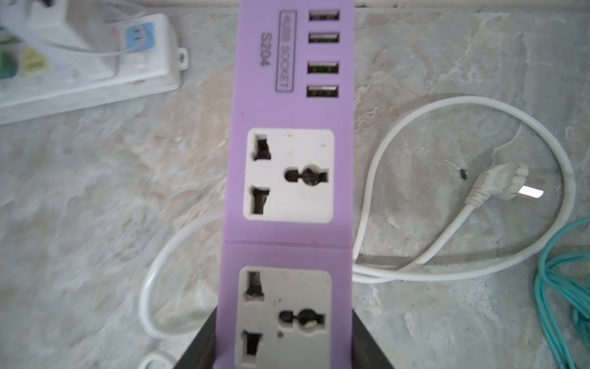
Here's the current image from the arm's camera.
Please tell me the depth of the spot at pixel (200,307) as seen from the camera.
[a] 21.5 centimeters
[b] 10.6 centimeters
[a] 21.5 centimeters
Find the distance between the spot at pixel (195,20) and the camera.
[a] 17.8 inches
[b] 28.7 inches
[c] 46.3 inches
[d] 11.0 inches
[d] 11.0 inches
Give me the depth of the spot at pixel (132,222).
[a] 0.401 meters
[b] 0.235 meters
[b] 0.235 meters
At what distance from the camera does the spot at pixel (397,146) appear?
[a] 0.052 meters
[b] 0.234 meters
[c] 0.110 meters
[b] 0.234 meters
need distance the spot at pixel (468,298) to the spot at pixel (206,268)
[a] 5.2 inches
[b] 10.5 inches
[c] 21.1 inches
[b] 10.5 inches
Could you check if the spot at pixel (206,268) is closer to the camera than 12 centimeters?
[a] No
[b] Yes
[a] No
